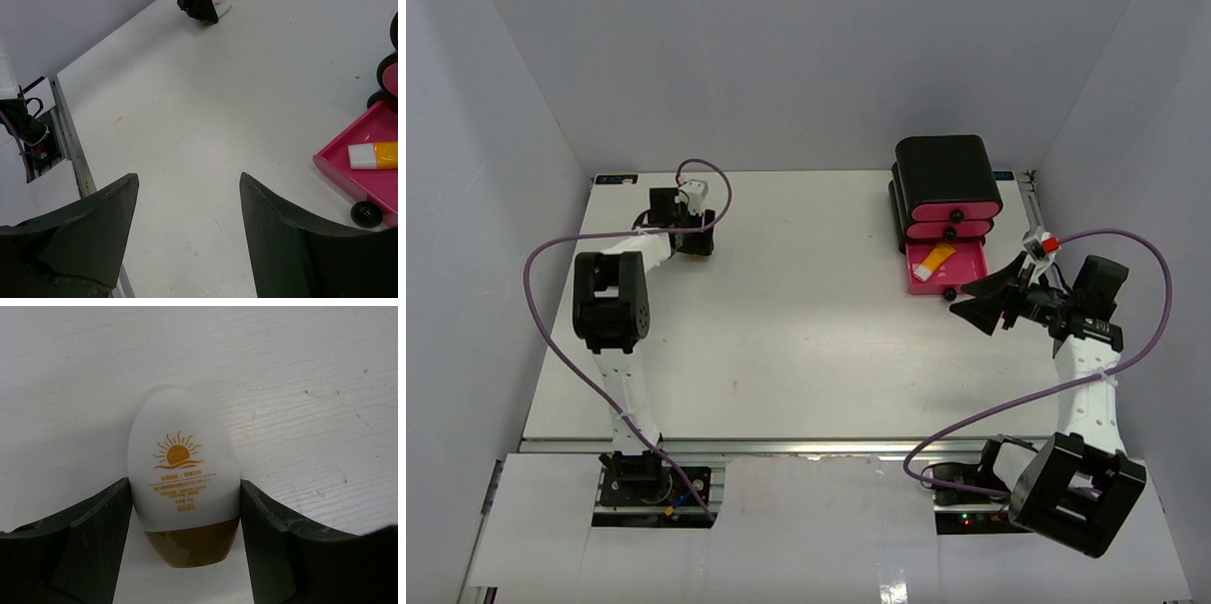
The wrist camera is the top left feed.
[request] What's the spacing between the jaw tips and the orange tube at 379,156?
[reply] 11 in
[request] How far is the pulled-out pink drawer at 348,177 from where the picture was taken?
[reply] 11 in
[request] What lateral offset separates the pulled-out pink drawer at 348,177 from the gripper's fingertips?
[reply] 7 in to the right
